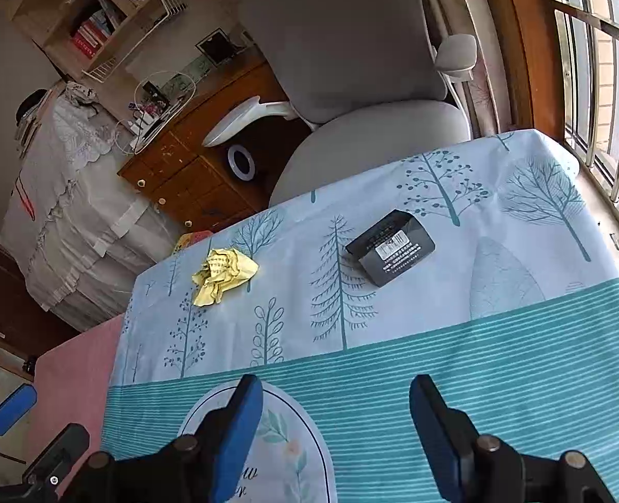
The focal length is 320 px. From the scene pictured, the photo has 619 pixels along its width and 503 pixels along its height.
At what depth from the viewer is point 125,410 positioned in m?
0.34

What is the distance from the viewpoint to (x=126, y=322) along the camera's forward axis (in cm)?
46.1

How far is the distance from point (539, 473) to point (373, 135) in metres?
0.73

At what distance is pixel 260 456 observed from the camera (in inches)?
8.45

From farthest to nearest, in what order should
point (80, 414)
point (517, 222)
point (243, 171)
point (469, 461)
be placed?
1. point (243, 171)
2. point (80, 414)
3. point (517, 222)
4. point (469, 461)

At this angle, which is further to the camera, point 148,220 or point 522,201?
point 148,220

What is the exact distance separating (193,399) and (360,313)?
19.7 centimetres

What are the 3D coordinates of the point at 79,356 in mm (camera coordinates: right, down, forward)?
(-817, 323, 842)

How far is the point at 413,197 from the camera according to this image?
0.939ft

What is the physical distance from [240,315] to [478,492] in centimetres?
28.9

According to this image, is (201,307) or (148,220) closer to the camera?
(201,307)

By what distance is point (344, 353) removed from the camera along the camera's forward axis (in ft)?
0.76

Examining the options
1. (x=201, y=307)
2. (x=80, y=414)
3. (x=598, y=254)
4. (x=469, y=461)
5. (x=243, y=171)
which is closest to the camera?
(x=469, y=461)

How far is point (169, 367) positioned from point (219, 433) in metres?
0.31

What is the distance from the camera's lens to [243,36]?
1064 mm

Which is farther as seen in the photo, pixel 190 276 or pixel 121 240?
pixel 121 240

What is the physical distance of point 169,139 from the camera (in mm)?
967

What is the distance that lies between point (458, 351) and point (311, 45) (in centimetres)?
74.1

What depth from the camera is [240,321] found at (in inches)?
12.28

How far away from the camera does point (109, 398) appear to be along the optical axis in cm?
38.2

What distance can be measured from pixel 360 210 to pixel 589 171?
63.4 centimetres

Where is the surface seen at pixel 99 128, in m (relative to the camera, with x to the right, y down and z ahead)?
(-0.913, -0.565, 1.076)

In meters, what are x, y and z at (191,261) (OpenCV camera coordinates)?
(-0.168, 0.010, 0.431)
